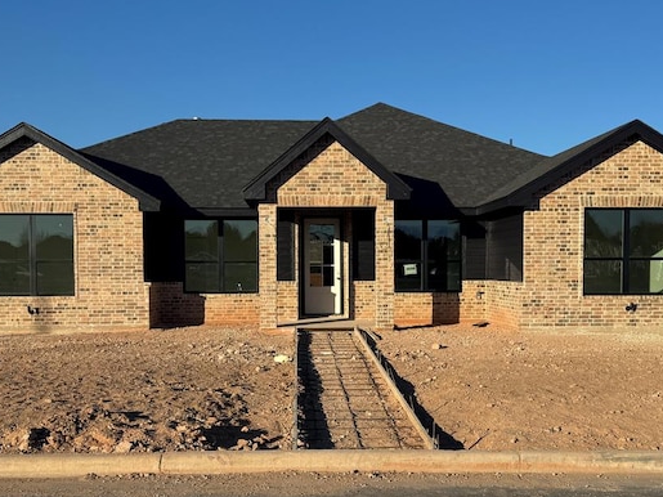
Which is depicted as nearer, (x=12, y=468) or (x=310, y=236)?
(x=12, y=468)

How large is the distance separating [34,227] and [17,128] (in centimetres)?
219

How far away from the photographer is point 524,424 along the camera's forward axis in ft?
21.0

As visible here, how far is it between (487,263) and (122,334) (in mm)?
8758

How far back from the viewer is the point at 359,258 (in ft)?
48.2

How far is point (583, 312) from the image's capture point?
13227 mm

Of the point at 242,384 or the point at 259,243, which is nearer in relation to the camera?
the point at 242,384

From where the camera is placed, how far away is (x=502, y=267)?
14.2m

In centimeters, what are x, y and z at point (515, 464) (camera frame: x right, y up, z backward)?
(161, -189, -527)

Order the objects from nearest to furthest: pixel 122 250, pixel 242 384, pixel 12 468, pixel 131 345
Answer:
pixel 12 468 < pixel 242 384 < pixel 131 345 < pixel 122 250

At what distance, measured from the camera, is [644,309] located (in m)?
13.2

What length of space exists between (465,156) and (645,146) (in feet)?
16.3

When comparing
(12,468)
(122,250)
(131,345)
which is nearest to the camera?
(12,468)

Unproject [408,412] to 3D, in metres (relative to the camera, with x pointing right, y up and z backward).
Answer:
(0.86, -1.83, -6.72)

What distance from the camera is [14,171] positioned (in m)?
13.4

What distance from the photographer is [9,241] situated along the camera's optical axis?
1354cm

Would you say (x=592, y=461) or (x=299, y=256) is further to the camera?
(x=299, y=256)

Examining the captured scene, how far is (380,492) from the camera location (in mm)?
4787

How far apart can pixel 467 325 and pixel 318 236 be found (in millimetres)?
4216

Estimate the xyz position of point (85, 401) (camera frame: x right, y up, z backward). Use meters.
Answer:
(-2.91, -1.80, -7.11)

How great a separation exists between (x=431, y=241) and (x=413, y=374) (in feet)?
21.0

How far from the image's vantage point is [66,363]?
9619mm

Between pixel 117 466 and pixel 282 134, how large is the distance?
13.7 meters
